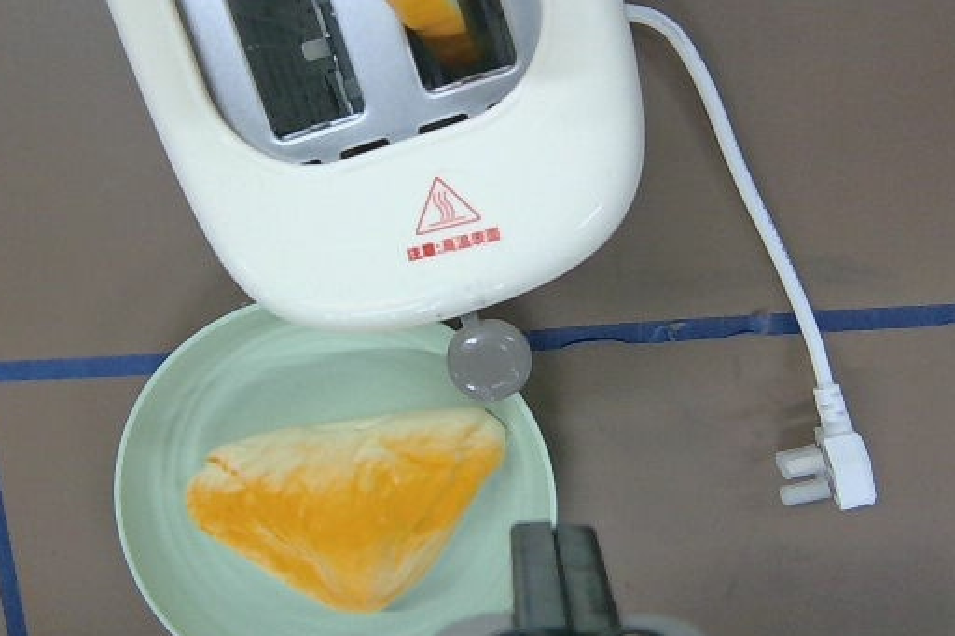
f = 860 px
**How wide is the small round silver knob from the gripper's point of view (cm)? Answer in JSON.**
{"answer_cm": 2.5}

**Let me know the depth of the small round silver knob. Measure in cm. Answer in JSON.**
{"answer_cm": 24.7}

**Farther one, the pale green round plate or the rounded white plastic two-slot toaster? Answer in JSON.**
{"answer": "pale green round plate"}

